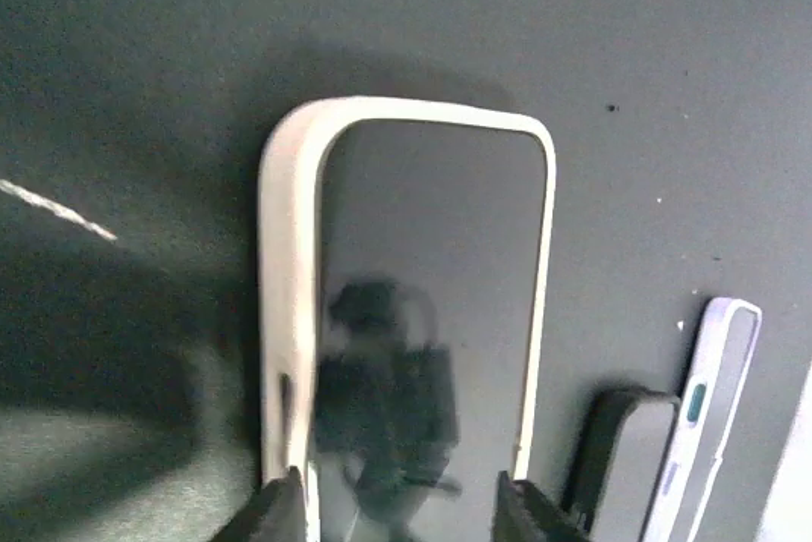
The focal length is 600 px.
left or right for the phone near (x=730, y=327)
right
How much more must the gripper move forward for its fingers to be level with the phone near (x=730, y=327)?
Around 18.7 centimeters to go.
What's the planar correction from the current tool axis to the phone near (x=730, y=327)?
Go 16.0 centimeters to the right and 6.3 centimeters down.
